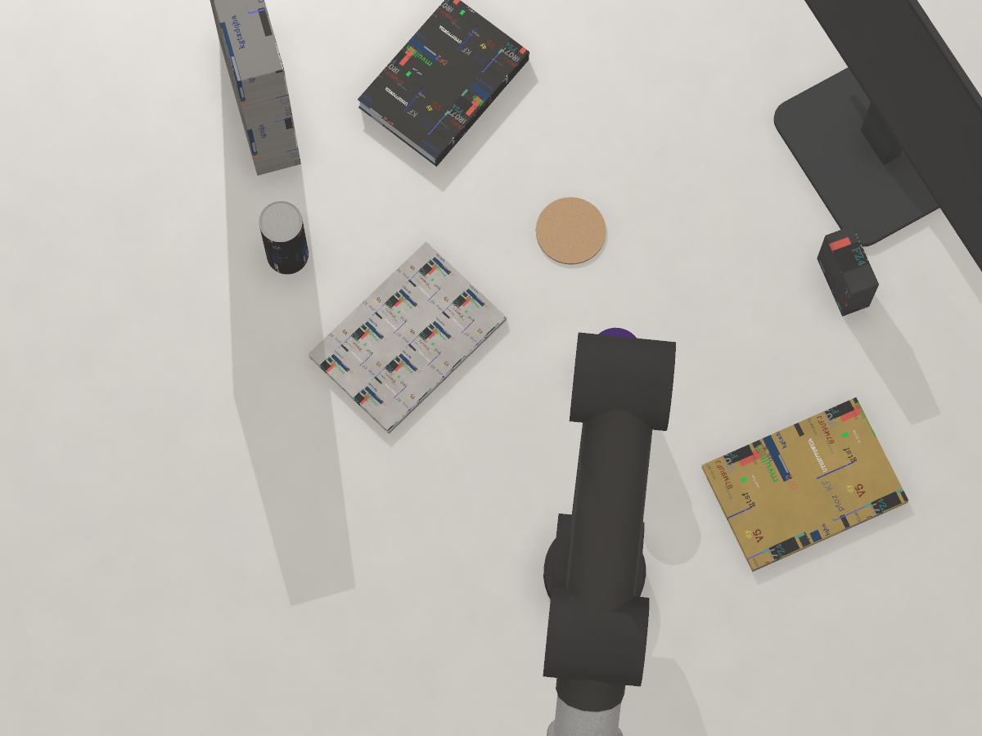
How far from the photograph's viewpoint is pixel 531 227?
3.50 m

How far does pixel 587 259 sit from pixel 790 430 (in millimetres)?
336

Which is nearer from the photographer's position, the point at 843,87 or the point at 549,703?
the point at 549,703

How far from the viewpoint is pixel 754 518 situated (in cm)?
338.2

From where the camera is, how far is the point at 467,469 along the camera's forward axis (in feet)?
11.18

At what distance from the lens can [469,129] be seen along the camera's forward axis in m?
3.54

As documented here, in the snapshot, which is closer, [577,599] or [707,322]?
[577,599]

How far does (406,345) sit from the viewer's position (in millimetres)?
3441

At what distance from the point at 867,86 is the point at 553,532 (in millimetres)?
671

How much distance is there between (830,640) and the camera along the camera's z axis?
3.35m

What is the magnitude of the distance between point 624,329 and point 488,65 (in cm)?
38.7

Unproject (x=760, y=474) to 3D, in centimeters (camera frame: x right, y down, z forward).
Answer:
(33.3, 13.2, 339.7)

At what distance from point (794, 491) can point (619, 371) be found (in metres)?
0.62

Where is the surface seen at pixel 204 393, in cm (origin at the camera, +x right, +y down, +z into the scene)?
(-35.7, 3.2, 343.4)

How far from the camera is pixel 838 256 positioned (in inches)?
133.54

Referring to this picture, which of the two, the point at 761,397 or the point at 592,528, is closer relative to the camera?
the point at 592,528

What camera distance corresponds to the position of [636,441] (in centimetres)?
285.2
